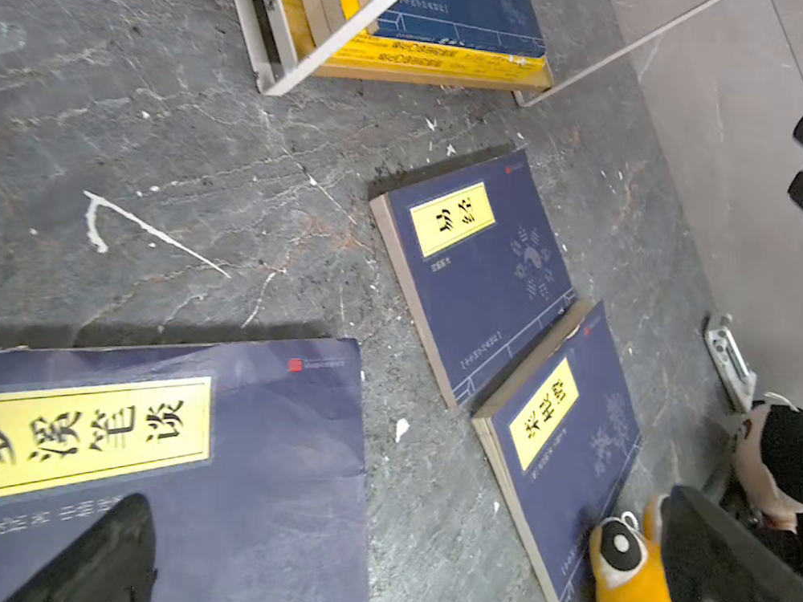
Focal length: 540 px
Input: As the camera sees it, are both 'the gripper isn't left of the navy book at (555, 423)' and 'the navy book isn't right of the gripper' true?
A) no B) yes
Output: A) no
Input: Holding the navy book still, which way must the gripper be shifted, right or left as the camera sees it, to end up at the navy book?
A) left B) right
Output: B) right
